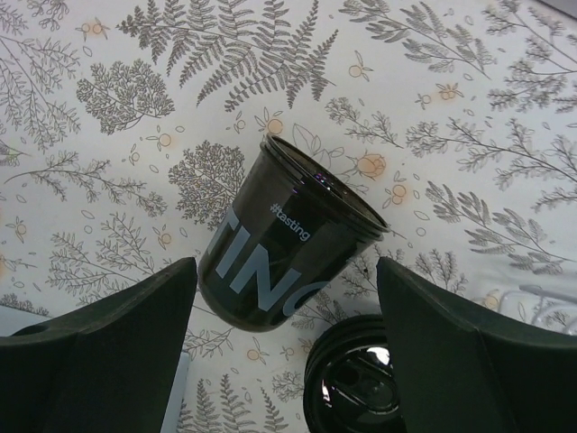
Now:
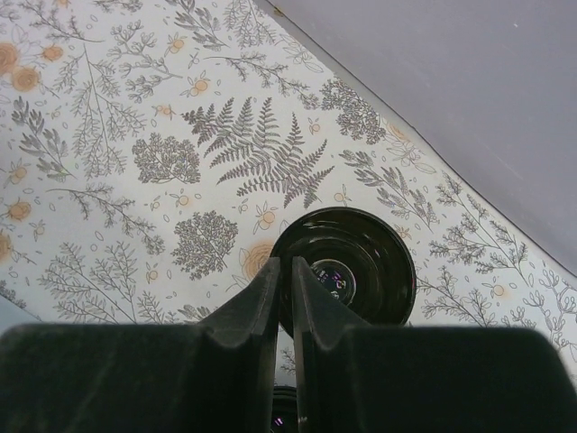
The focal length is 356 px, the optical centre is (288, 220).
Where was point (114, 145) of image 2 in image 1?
[53, 99]
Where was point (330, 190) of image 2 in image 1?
[341, 65]
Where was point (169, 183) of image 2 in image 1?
[140, 124]
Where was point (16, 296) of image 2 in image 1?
[34, 305]
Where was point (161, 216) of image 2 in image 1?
[147, 167]
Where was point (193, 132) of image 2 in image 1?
[141, 46]
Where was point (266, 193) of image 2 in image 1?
[262, 96]
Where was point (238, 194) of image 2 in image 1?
[227, 109]
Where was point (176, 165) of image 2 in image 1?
[138, 98]
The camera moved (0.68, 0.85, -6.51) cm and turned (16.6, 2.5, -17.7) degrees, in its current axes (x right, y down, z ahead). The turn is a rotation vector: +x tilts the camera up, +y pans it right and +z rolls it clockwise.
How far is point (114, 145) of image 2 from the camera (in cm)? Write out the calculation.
Match in image 1: (53, 99)
Lens distortion: small
Corrected for the turn = (53, 99) rotated by (-16.6, -2.5, 17.7) degrees = (81, 140)
Shift in x = 81 - 114 = -33 px
Pixels from centre = 81 - 288 = -207 px
Depth = (focal length × move right - pixels from centre × move ahead) / shift = (356 × 0.68 - (-207) × (-6.51)) / (-33) = (242.08 - 1347.57) / (-33) = -1105.49 / (-33) = 33.5 cm
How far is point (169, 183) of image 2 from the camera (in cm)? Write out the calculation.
Match in image 1: (140, 124)
Lens distortion: small
Corrected for the turn = (140, 124) rotated by (-16.6, -2.5, 17.7) degrees = (149, 186)
Shift in x = 149 - 169 = -20 px
Pixels from centre = 149 - 288 = -139 px
Depth = (focal length × move right - pixels from centre × move ahead) / shift = (356 × 0.68 - (-139) × (-6.51)) / (-20) = (242.08 - 904.89) / (-20) = -662.81 / (-20) = 33.1 cm
